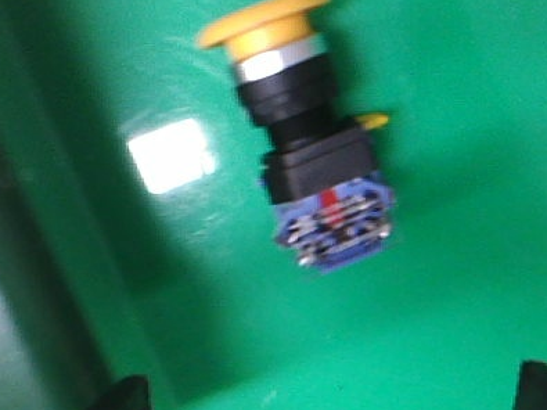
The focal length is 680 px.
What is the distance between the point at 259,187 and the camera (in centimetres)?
22.9

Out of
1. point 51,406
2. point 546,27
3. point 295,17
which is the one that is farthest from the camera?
point 546,27

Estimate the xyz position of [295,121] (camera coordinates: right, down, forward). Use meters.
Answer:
(0.007, -0.024, 0.198)

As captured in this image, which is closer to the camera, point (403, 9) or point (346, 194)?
point (346, 194)

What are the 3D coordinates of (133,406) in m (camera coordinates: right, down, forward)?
(-0.021, 0.030, 0.102)

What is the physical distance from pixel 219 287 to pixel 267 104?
6.9 centimetres

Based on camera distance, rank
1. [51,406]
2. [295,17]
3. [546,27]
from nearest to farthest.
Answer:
1. [51,406]
2. [295,17]
3. [546,27]

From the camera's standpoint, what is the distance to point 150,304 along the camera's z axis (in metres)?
0.234

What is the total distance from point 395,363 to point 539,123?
97mm

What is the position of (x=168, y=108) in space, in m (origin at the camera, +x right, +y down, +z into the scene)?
(-0.034, -0.031, 0.227)

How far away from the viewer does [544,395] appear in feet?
0.318

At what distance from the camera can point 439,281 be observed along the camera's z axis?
0.766 feet

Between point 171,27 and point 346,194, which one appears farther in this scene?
point 171,27

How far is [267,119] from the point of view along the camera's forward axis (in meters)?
0.200

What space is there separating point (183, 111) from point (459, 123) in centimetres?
9.2

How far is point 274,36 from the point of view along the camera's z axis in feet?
0.636

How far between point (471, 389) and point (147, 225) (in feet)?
0.423

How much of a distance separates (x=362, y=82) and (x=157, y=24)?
0.224ft

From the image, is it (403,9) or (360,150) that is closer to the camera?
(360,150)

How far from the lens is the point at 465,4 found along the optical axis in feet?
0.732

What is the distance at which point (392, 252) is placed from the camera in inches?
9.14

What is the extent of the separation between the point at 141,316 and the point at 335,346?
6.7 cm

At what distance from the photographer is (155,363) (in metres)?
0.237
